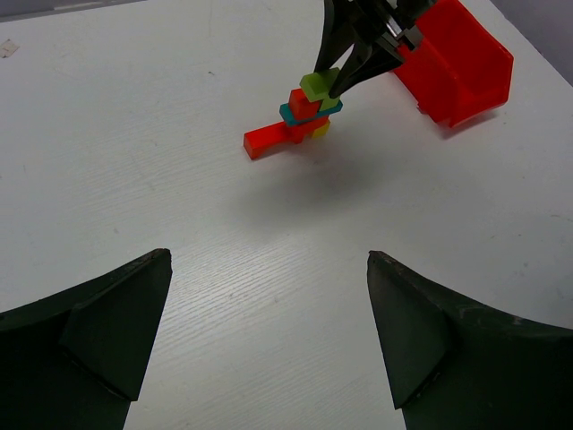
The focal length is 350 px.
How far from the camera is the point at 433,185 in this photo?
1.569 ft

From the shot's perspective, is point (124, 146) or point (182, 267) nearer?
point (182, 267)

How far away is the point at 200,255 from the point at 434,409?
0.329 meters

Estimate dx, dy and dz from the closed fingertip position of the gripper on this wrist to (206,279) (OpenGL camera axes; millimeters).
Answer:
(-74, -49, -229)

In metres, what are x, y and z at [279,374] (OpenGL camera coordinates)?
(0.000, -0.157, -0.353)

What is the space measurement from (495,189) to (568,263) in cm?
13.2

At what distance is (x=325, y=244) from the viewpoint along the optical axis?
0.418 m

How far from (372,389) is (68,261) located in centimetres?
34.2

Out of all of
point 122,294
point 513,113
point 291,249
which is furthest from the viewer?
point 513,113

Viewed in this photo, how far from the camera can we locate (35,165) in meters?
0.400

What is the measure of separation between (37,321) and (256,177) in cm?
37.4

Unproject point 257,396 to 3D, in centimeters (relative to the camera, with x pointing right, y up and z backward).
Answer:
(-2.2, -17.4, -34.1)

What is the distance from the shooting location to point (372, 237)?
431 millimetres

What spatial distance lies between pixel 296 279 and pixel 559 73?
0.632 m

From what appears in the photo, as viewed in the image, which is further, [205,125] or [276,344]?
[205,125]

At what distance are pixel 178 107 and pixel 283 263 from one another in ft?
0.821

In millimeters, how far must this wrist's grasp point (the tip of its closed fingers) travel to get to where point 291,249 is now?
260

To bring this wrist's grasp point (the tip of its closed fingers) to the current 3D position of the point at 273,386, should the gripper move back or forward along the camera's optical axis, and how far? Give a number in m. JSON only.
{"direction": "forward", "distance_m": 0.198}

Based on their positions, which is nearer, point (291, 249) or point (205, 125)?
point (291, 249)

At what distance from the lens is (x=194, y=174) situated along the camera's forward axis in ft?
1.403

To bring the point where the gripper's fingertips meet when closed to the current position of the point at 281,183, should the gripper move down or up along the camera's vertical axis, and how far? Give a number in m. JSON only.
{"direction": "up", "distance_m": 0.061}

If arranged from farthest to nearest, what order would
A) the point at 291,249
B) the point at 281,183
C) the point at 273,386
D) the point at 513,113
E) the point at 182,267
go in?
the point at 513,113
the point at 281,183
the point at 291,249
the point at 182,267
the point at 273,386

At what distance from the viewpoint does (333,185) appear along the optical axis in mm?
452

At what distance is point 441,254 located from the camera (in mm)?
437

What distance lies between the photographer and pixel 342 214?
1.436ft

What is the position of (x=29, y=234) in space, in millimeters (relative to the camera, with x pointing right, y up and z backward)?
(-264, -17, -368)

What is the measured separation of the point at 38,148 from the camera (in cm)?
40.9
